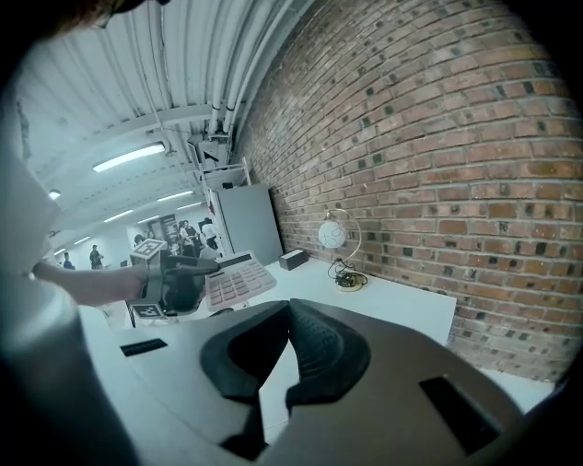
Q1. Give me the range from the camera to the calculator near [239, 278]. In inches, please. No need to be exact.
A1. 10 in

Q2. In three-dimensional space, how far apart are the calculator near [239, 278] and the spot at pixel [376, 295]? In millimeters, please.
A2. 596 mm

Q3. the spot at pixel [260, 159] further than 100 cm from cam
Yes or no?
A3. yes

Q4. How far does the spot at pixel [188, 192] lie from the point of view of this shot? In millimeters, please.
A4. 3666 mm

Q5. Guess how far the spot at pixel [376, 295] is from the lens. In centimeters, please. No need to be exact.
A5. 54 cm

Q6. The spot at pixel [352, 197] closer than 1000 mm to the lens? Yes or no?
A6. yes

